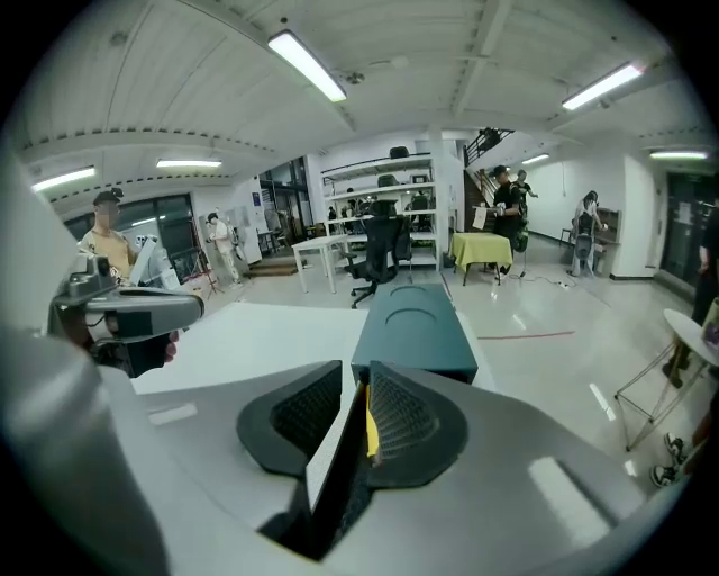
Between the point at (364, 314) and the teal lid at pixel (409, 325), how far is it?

18.3 cm

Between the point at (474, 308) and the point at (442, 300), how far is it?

176.6 cm

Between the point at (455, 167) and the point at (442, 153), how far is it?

191.0 cm

